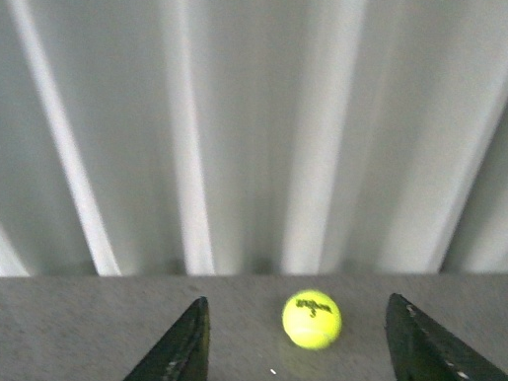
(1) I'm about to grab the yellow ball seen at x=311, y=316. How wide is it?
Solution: 2.7 in
